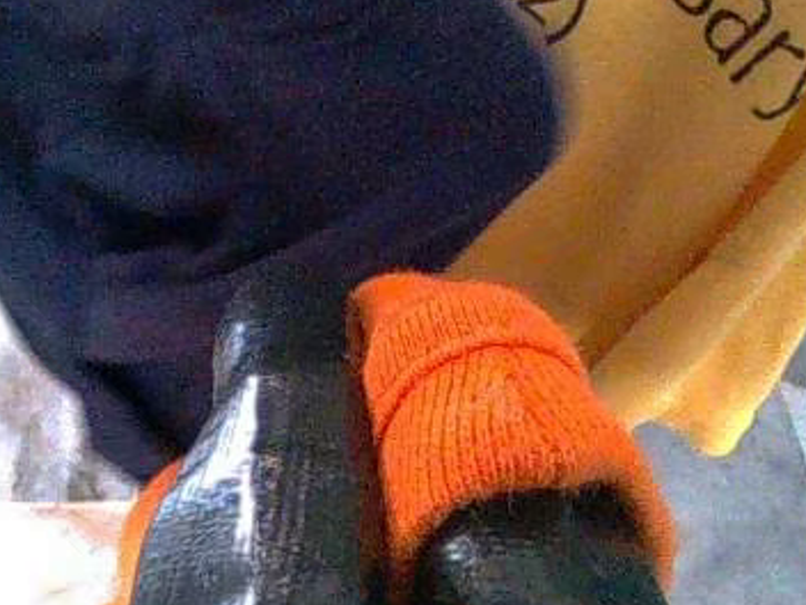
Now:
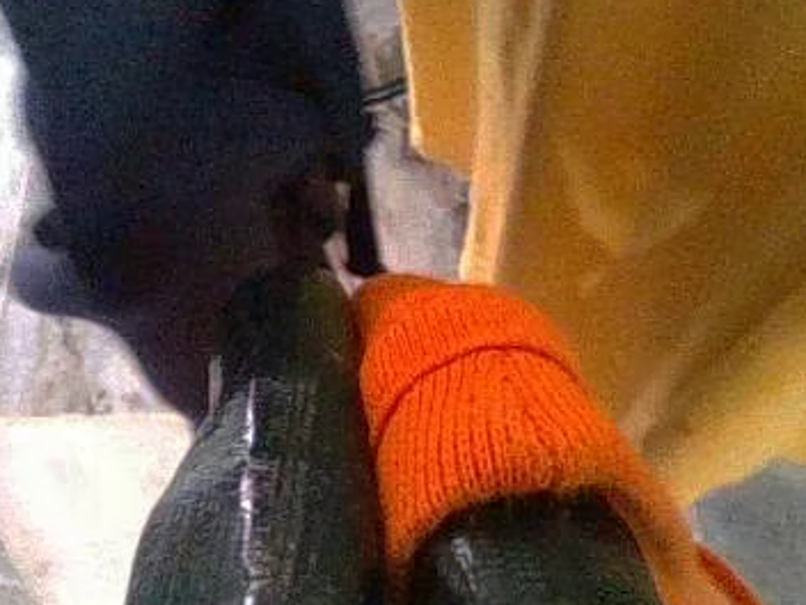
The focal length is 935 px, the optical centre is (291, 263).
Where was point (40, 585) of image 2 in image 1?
out of view
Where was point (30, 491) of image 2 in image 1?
out of view
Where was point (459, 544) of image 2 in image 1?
on the gripper
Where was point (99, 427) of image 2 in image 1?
out of view
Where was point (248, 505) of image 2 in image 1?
on the gripper
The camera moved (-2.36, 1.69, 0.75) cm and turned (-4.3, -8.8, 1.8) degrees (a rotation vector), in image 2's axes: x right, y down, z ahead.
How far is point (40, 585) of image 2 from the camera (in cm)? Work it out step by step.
In image 1: out of view, so can't triangulate
Depth ~ 77.0 cm
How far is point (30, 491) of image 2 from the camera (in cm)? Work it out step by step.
In image 1: out of view, so can't triangulate
Depth ~ 81.0 cm
